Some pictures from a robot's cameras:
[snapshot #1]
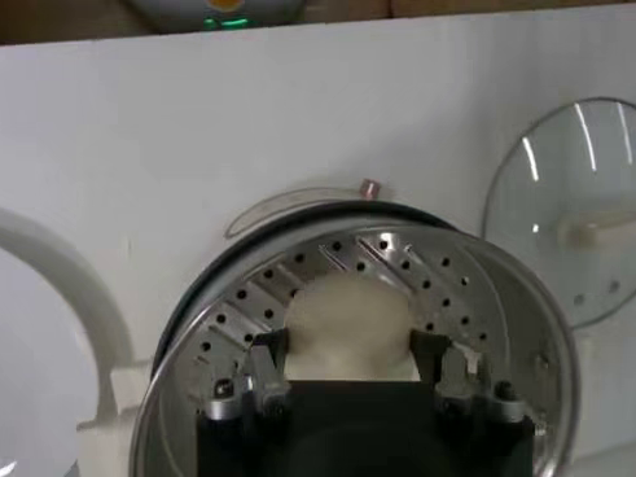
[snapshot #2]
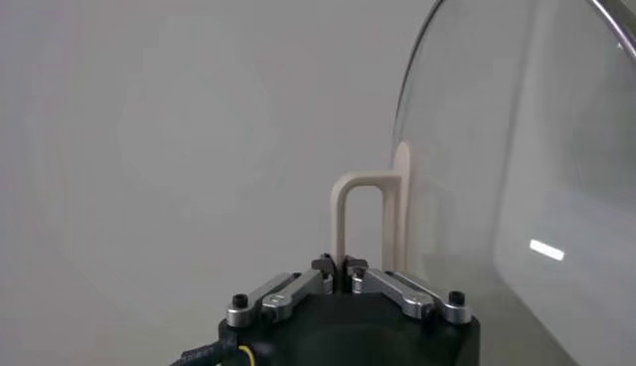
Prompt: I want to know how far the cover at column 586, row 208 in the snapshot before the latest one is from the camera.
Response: Judging by eye, the cover at column 586, row 208 in the snapshot before the latest one is 50.9 centimeters from the camera.

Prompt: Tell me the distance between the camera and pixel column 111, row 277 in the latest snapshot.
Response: The distance between the lens and pixel column 111, row 277 in the latest snapshot is 65.8 centimeters.

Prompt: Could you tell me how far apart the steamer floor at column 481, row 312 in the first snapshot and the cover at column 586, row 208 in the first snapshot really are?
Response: The steamer floor at column 481, row 312 in the first snapshot and the cover at column 586, row 208 in the first snapshot are 27.6 centimeters apart.

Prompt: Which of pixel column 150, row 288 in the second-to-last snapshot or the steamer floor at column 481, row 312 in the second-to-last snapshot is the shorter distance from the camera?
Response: Comparing pixel column 150, row 288 in the second-to-last snapshot with the steamer floor at column 481, row 312 in the second-to-last snapshot, the nearer to the camera is the steamer floor at column 481, row 312 in the second-to-last snapshot.

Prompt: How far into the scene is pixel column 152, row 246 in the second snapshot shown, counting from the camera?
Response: From where the picture was taken, pixel column 152, row 246 in the second snapshot shown is about 63.0 centimeters away.

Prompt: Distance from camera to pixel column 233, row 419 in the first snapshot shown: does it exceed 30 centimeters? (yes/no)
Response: No.

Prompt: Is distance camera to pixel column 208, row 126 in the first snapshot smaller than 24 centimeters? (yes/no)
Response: No.

